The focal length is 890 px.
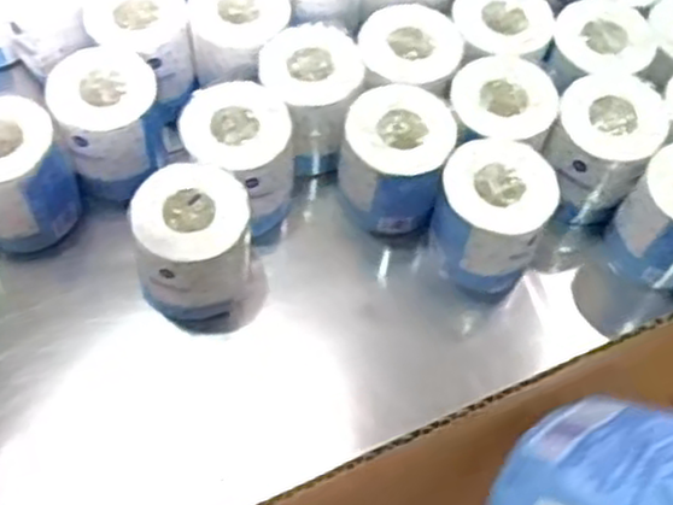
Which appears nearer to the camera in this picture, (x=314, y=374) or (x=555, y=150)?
(x=555, y=150)

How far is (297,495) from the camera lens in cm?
38.9

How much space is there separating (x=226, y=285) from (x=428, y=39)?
309mm

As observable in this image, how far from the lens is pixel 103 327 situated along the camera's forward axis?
0.88m

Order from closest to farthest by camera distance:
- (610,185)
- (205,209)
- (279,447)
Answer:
(205,209) → (610,185) → (279,447)

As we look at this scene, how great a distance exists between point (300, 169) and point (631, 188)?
0.32 m

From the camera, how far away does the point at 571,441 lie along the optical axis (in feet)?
1.01

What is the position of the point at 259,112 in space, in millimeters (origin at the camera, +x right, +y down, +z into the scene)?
(-68, -123, 788)

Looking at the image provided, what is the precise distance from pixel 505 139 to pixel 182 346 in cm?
38.7

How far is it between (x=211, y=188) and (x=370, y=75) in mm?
194

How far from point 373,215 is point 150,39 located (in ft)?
0.87

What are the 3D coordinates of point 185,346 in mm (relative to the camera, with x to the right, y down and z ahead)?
(-158, 98, 919)

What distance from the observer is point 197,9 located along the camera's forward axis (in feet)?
2.79

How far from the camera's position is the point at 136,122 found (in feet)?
2.59

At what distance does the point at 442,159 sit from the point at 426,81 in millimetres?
89

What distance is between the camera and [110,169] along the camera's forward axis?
81.8 centimetres

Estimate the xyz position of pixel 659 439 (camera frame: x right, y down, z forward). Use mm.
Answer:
(99, 58, 275)

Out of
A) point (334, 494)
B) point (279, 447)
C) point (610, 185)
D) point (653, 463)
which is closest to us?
point (653, 463)

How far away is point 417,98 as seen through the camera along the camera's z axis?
804 mm

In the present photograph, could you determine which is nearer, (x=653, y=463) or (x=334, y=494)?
(x=653, y=463)

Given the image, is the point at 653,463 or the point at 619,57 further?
the point at 619,57

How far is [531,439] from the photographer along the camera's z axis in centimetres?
32.9

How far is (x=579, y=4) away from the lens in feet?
2.90
